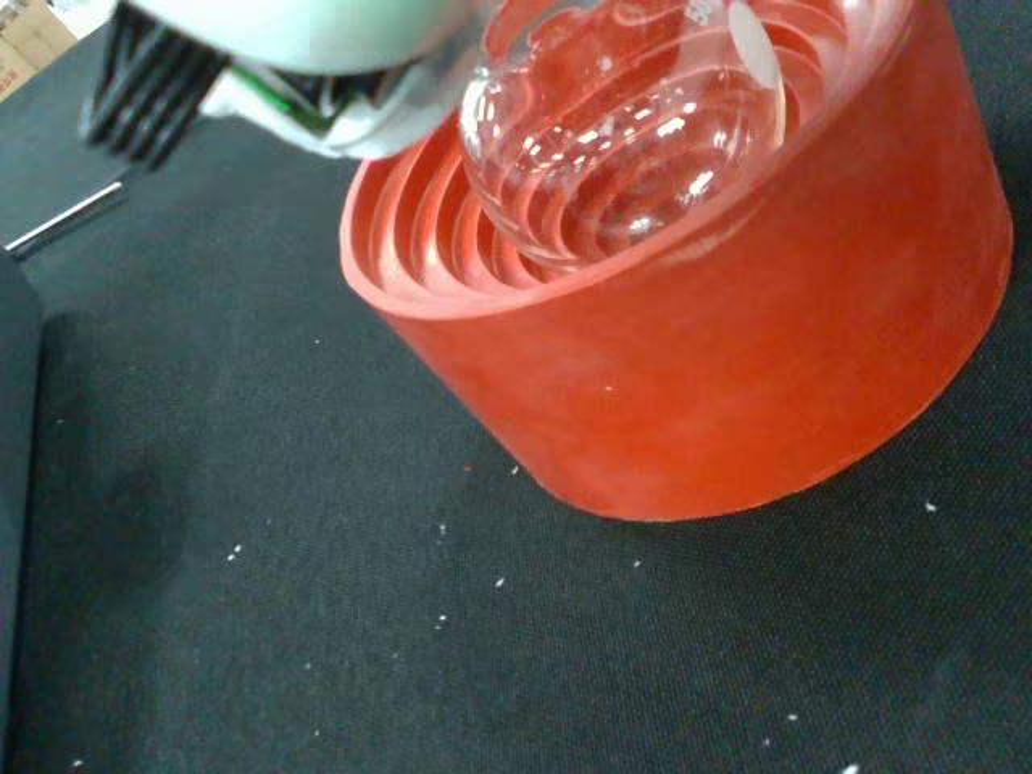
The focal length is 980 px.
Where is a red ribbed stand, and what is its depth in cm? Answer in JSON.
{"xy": [697, 374], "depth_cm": 12.5}
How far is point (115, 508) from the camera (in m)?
0.247
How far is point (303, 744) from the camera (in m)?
0.164
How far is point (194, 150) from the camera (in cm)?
39.7
